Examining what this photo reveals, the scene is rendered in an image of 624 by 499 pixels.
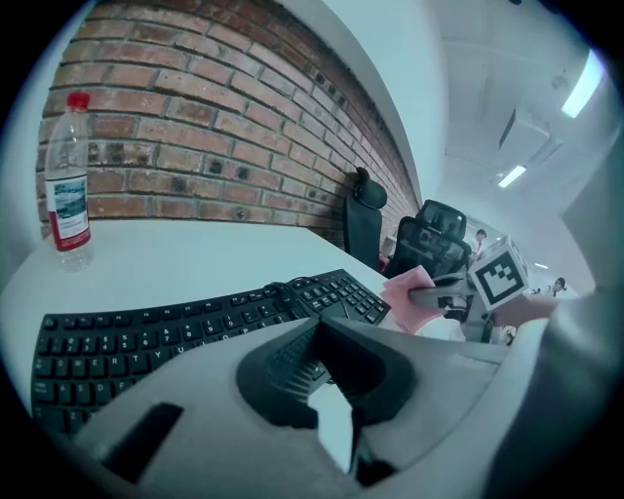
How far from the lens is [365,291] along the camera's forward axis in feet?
0.847

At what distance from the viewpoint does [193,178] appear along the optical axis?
0.284 m

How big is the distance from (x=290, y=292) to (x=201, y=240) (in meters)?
0.238

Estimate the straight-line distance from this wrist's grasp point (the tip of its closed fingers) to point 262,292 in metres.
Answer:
0.096

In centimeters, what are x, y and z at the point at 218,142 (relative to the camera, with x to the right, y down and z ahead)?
(-24.7, -26.4, 28.4)

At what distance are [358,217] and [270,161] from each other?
0.418 meters

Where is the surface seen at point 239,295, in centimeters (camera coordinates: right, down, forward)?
(-8.8, 5.5, 15.1)

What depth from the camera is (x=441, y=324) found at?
0.920 feet

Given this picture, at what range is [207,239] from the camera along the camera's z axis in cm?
27.7

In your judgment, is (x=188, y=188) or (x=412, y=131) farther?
(x=412, y=131)

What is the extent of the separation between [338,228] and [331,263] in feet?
1.612

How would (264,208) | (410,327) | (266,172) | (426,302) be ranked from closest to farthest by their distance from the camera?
(426,302)
(410,327)
(266,172)
(264,208)

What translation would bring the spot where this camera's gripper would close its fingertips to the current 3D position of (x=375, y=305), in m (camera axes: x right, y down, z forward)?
(0.091, 0.045, 0.118)

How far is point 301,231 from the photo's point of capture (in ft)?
1.882

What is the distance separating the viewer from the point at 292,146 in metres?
0.430

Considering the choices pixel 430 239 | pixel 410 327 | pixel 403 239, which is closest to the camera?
pixel 410 327

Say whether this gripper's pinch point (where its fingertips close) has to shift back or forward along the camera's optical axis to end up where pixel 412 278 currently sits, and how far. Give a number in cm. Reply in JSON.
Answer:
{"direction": "forward", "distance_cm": 12.8}

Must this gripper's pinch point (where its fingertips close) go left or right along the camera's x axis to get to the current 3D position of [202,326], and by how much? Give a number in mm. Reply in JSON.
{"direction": "left", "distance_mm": 109}

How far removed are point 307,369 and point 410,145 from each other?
1165mm

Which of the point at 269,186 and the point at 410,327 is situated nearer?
the point at 410,327

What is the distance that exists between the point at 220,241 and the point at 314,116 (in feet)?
1.666

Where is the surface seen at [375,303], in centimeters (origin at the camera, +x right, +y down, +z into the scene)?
(10.3, 9.9, 23.8)

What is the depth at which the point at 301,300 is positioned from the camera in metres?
0.180

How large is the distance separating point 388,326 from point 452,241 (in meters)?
0.860

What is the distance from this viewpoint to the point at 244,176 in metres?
0.376

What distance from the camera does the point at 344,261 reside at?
43.6 centimetres

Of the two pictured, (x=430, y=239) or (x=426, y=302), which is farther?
(x=430, y=239)
